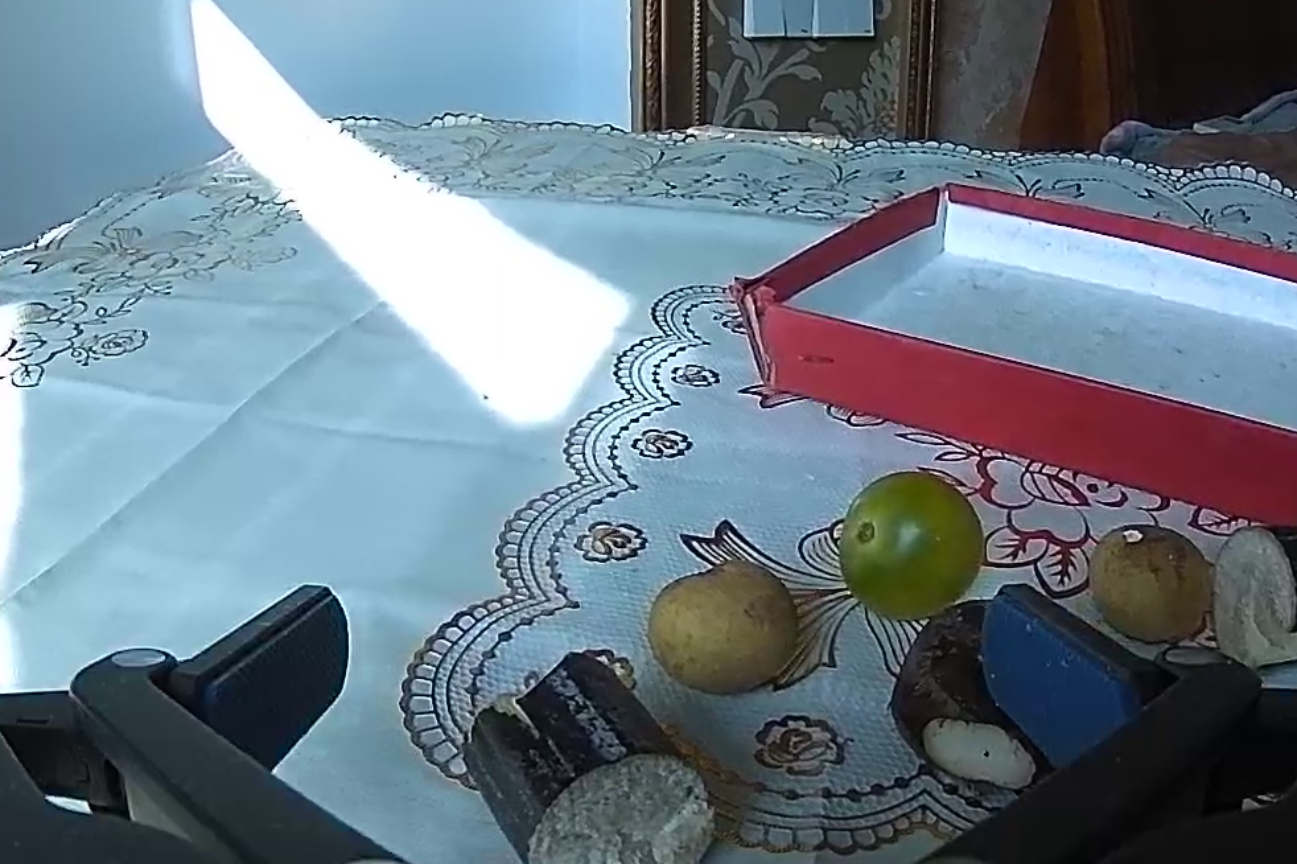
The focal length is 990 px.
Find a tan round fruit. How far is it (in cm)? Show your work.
Location: (725, 632)
Edges: (654, 654), (794, 606)
Size in pixels = sqrt((794 - 654)^2 + (654 - 606)^2) = 148 px
Physical size: about 3.0 cm
Depth = focal length * physical size / size in pixels = 990 * 3.0 / 148 = 20.1 cm
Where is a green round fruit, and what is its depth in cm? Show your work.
Location: (909, 537)
Edges: (866, 604), (954, 487)
Size in pixels = sqrt((954 - 866)^2 + (604 - 487)^2) = 146 px
Physical size: about 3.3 cm
Depth = focal length * physical size / size in pixels = 990 * 3.3 / 146 = 22.4 cm
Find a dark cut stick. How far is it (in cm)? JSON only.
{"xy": [579, 774], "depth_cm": 13.9}
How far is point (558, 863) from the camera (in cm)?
13.8
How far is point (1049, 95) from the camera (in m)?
1.232
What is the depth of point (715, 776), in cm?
17.7
